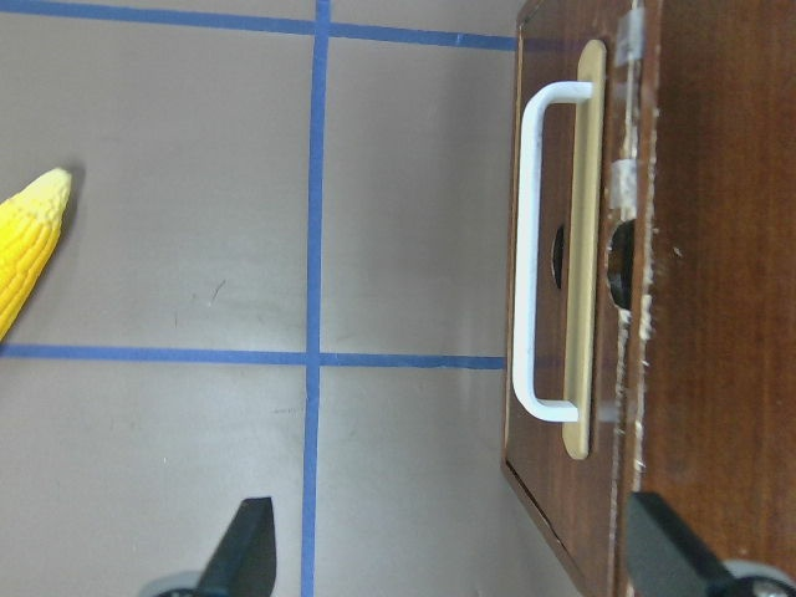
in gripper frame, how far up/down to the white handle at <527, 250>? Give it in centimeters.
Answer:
It's 6.7 centimeters up in the gripper's frame.
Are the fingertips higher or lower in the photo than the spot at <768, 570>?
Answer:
The fingertips are higher in the photo.
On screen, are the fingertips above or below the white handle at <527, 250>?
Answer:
In the picture, the fingertips are below the white handle at <527, 250>.
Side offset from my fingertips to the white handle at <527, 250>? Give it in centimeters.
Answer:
Should be 5.3 centimeters to the right.
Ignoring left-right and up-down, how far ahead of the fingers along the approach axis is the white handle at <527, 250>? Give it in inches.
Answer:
About 5.9 inches along the axis.
